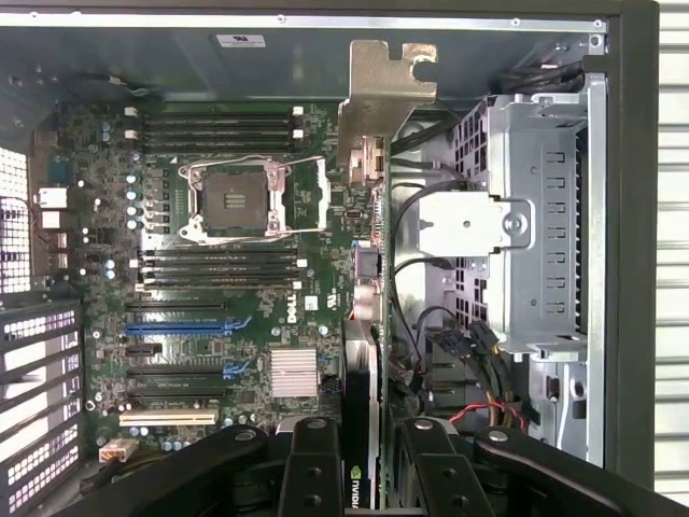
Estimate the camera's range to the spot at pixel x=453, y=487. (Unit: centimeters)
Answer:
It's roughly 7.7 cm from the lens.
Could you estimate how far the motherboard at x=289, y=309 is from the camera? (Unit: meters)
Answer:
Estimated at 0.393 m.
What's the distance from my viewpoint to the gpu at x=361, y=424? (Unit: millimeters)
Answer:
Close to 128 mm.
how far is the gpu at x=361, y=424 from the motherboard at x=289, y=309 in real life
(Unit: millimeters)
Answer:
~271 mm
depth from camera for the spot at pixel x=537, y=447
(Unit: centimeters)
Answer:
Roughly 9.4 cm from the viewpoint.
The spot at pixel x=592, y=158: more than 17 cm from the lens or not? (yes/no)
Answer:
yes
